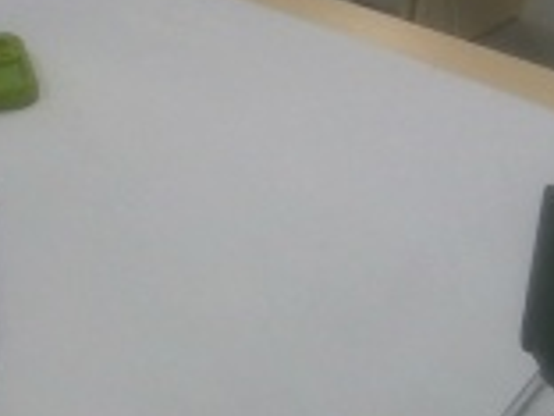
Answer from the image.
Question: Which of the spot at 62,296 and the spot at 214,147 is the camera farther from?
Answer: The spot at 214,147

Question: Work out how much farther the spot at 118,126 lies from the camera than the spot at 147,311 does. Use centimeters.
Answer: 10.9 cm

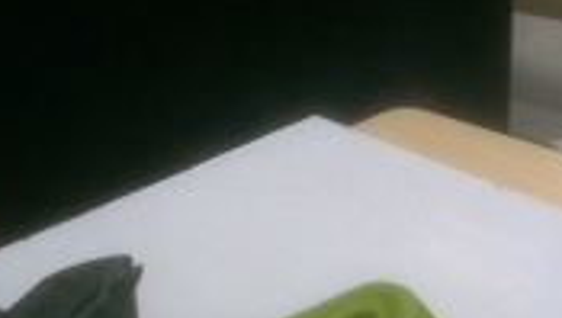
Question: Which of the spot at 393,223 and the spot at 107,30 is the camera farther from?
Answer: The spot at 107,30

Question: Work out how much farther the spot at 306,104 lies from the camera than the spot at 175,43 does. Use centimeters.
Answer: 30.2 cm

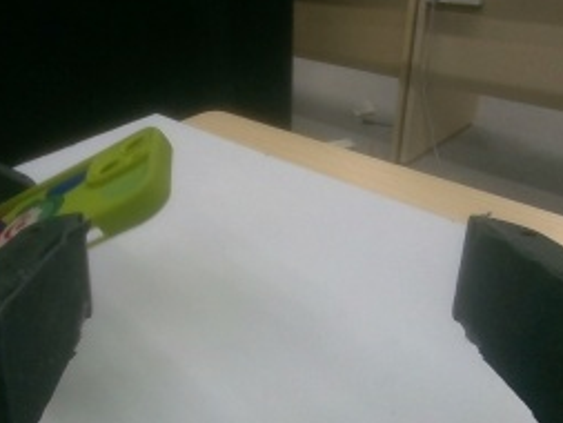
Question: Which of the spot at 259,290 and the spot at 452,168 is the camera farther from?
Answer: The spot at 452,168

